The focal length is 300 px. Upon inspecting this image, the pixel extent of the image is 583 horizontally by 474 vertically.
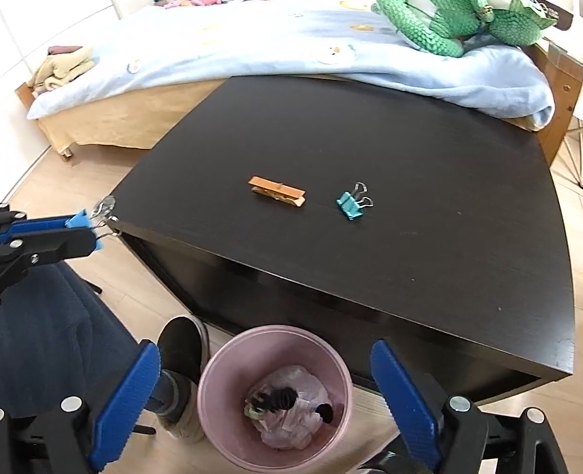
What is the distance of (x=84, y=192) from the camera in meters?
1.046

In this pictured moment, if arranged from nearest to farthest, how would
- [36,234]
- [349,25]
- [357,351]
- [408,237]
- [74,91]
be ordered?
[36,234]
[408,237]
[357,351]
[349,25]
[74,91]

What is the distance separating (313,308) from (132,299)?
59.0 cm

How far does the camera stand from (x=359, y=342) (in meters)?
0.363

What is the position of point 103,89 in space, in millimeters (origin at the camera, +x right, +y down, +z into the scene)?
(-553, -467, 700)

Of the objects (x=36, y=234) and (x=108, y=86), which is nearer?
(x=36, y=234)

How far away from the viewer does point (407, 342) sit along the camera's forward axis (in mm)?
288

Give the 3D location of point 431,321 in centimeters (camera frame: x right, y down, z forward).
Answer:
(11.3, 6.5, 21.5)

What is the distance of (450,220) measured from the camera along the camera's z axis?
0.271 m

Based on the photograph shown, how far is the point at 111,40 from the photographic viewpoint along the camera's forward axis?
1.040 meters

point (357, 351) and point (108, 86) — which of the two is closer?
point (357, 351)

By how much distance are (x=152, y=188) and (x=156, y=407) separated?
0.341 metres

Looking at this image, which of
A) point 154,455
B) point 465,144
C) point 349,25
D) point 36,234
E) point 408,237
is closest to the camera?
point 36,234

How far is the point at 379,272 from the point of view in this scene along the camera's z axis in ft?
0.811

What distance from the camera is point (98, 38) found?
109.4cm

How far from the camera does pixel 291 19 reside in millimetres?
746

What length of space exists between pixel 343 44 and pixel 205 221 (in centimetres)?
43.9

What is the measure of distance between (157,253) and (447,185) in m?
0.412

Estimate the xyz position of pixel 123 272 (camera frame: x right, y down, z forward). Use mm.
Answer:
(-484, 95, 766)

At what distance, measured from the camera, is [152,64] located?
61.1cm

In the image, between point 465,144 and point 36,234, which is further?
point 465,144

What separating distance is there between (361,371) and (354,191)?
318mm

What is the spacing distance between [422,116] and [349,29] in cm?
43.4
